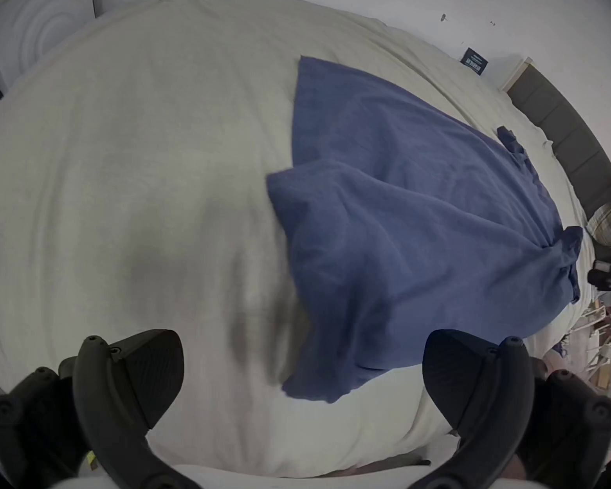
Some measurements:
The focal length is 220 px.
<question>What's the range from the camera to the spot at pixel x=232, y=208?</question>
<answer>0.147 metres</answer>
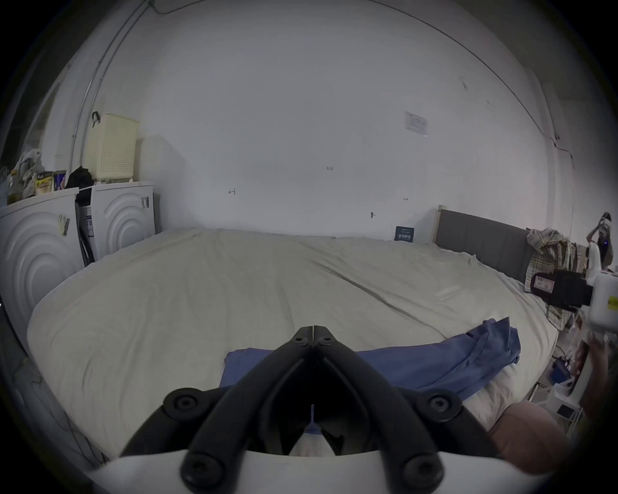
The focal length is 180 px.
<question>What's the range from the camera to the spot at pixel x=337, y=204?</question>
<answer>1.208 metres</answer>
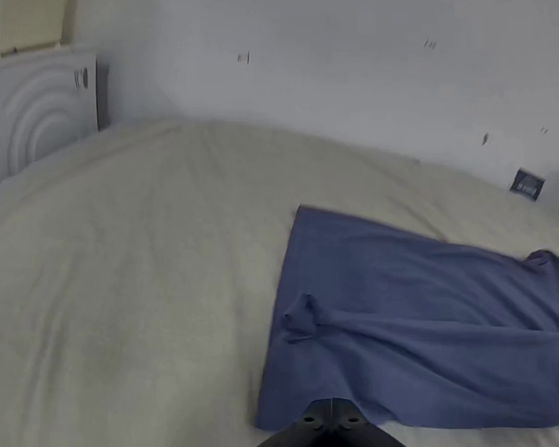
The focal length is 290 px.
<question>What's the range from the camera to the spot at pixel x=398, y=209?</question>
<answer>0.529 metres</answer>
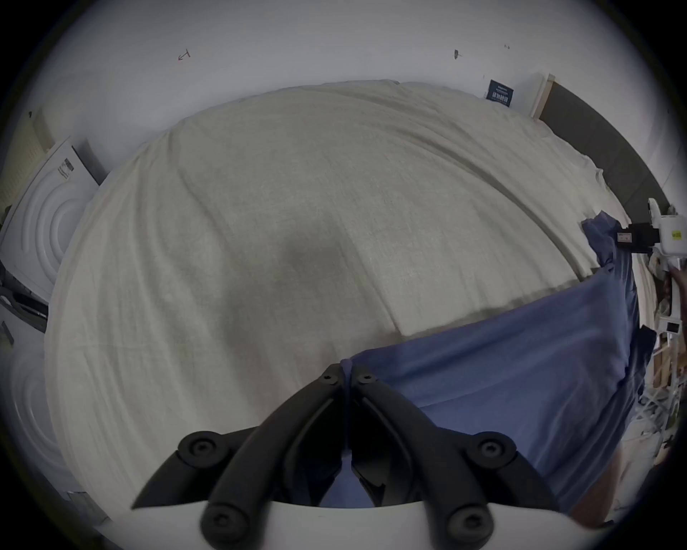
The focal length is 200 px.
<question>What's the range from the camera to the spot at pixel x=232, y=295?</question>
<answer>0.139 metres</answer>
